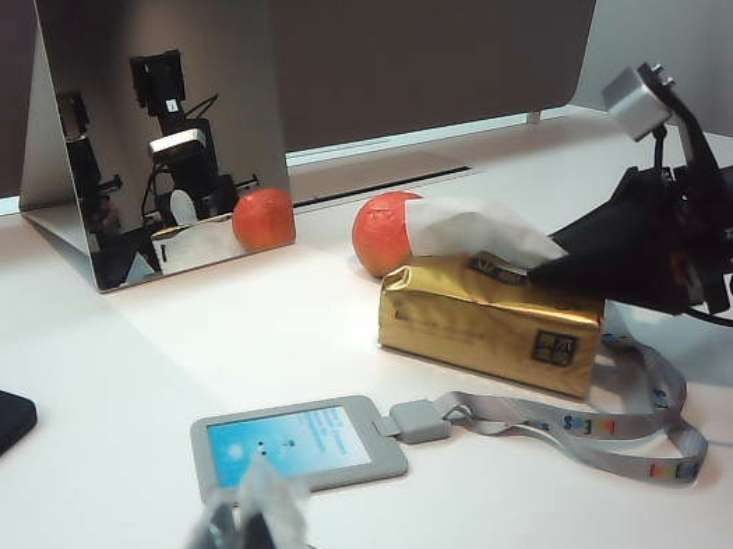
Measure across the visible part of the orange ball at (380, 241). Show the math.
Physical span ≈ 7.1 cm
Endpoints: (375, 275), (389, 191)
Span in the image = √((389 − 375)² + (275 − 191)²) = 85 px
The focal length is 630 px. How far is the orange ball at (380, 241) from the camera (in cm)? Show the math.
Distance from the camera = focal length × physical span / span in the image = 630 × 7.1 / 85 = 52.6 cm
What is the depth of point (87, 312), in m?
0.480
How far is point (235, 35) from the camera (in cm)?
54.8
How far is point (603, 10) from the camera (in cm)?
109.9
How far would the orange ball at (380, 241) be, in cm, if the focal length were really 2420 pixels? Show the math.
Distance from the camera = focal length × physical span / span in the image = 2420 × 7.1 / 85 = 202.1 cm
